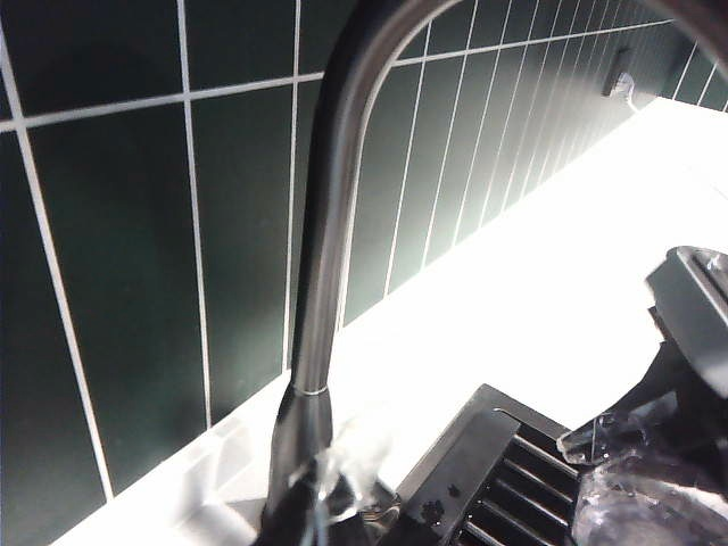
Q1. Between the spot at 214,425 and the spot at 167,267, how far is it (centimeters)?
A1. 15.0 cm

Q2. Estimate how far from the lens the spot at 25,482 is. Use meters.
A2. 0.264 m

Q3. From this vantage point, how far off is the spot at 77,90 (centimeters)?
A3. 21.0 cm

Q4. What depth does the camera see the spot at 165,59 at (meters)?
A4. 0.235 m

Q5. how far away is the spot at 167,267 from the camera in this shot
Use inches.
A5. 11.2 in

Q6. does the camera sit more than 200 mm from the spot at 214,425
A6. yes

